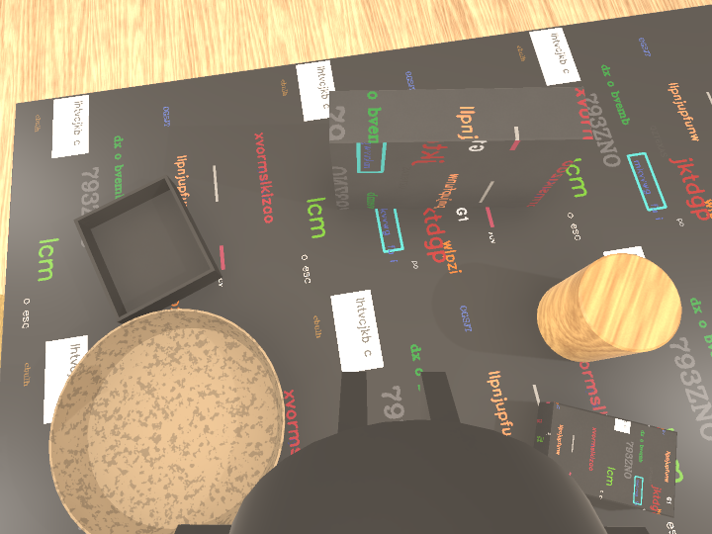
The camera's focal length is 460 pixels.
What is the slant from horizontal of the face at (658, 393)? approximately 0°
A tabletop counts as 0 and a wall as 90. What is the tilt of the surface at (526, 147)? approximately 90°
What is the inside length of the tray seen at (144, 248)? approximately 6.8 cm
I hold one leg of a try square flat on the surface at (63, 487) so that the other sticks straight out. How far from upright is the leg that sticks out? approximately 79°
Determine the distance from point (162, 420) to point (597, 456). approximately 23.2 cm
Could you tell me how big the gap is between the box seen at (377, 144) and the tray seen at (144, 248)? approximately 8.4 cm
